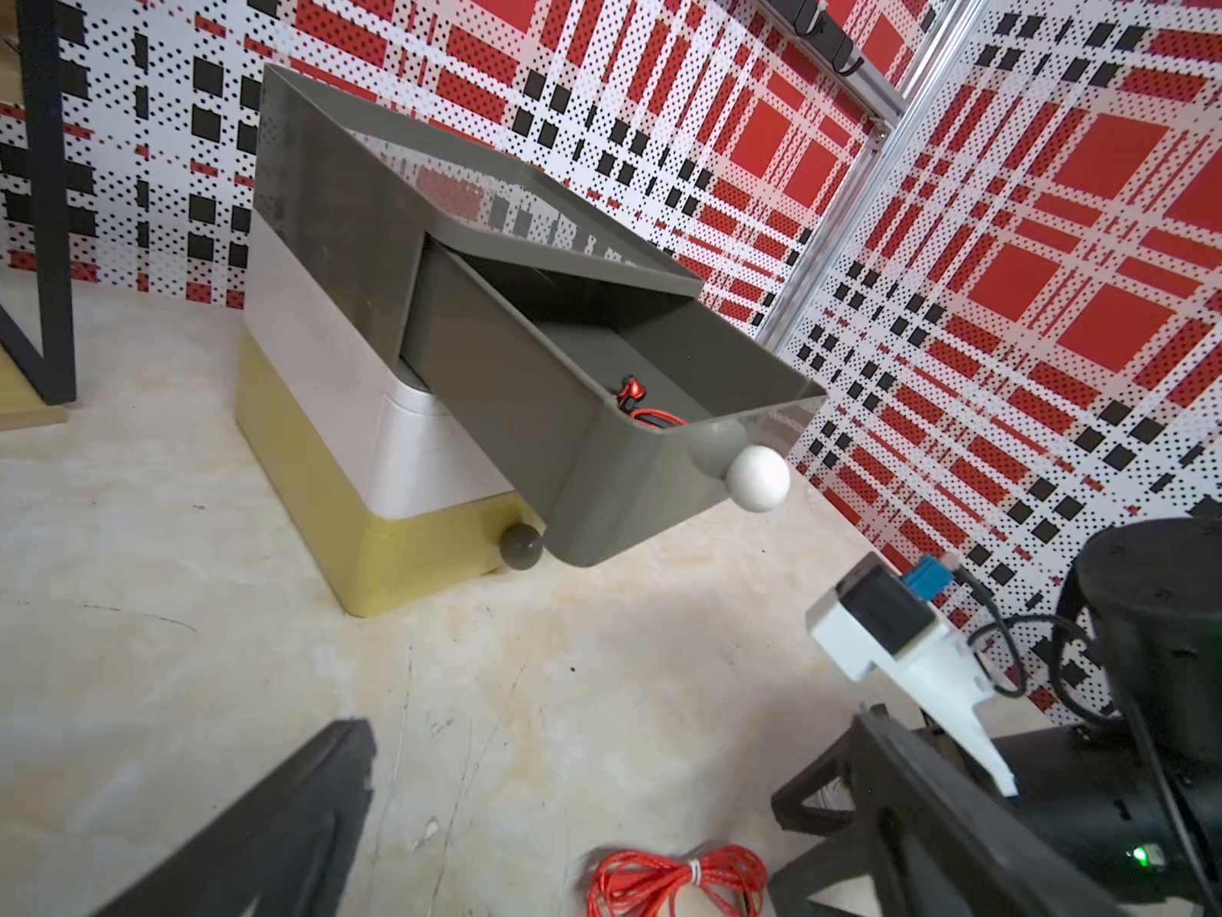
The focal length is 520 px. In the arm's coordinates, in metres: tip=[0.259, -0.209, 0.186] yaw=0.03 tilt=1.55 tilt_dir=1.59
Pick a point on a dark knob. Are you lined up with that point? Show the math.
Dark knob: pixel (522, 547)
Spot straight below the gripper: below the picture
Error right in the picture ≈ -0.002 m
Error up in the picture ≈ 0.208 m
Picture right, in the arm's axes = (cos(yaw), sin(yaw)) = (cos(0.03), sin(0.03)) = (1.000, 0.030)
Picture up, in the arm's axes = (-sin(yaw), cos(yaw)) = (-0.030, 1.000)
Move = error right × picture right + error up × picture up = -0.002 × (1.000, 0.030) + 0.208 × (-0.030, 1.000) = (-0.008, 0.208) m
Target = tip + move = (0.259, -0.209) + (-0.008, 0.208) = (0.251, -0.001) m
Distance to move = √((-0.008)² + 0.208²) = 0.208 m
Lined up (within 0.02 m)? 0.208 ≥ 0.02, so no
